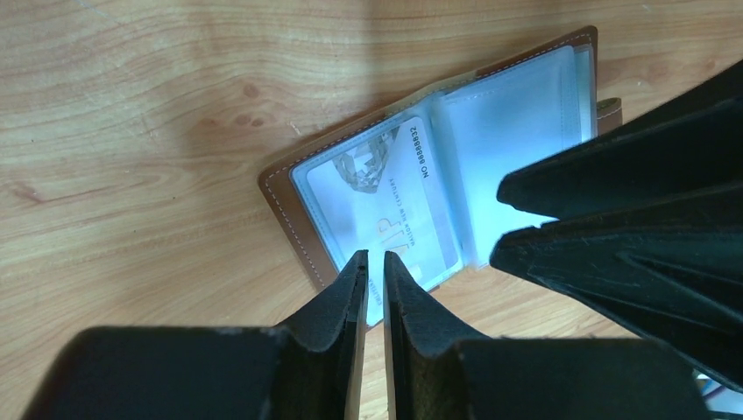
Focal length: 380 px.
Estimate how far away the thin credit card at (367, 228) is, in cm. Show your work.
Actual span ≈ 5.4 cm
Edges: (327, 248), (443, 192)
Span in the image = √((443 - 327)² + (248 - 192)²) = 129 px
Depth = focal length · actual span / span in the image = 380 · 5.4 / 129 = 15.9 cm
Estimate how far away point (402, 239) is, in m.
0.165
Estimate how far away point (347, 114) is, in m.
0.153
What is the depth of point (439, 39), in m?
0.156
